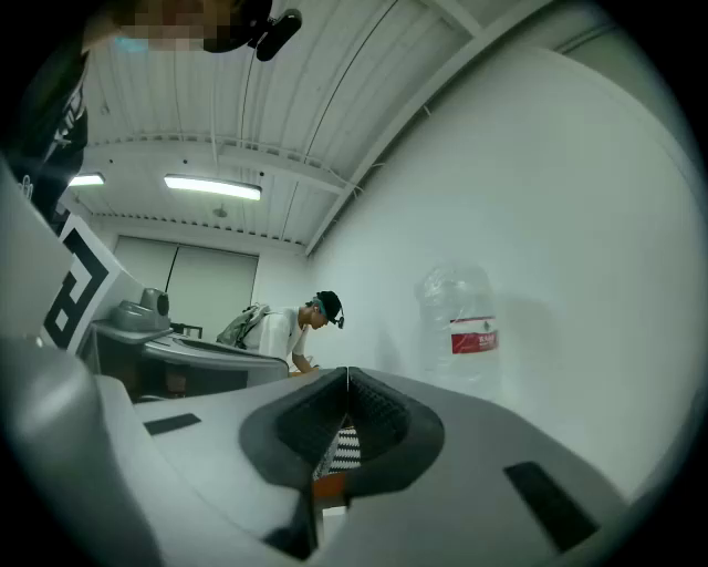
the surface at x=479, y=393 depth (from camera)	0.356 m.
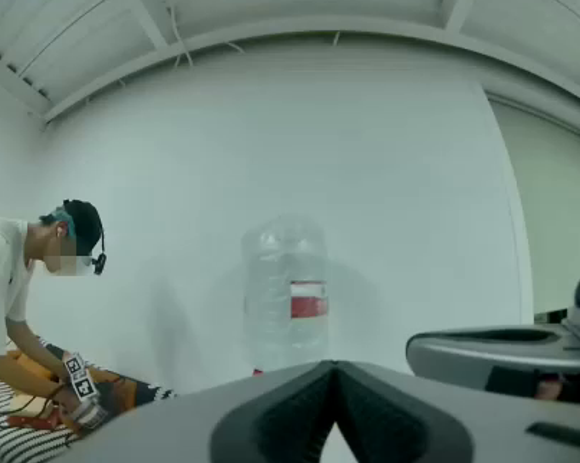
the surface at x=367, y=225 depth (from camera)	0.618 m.
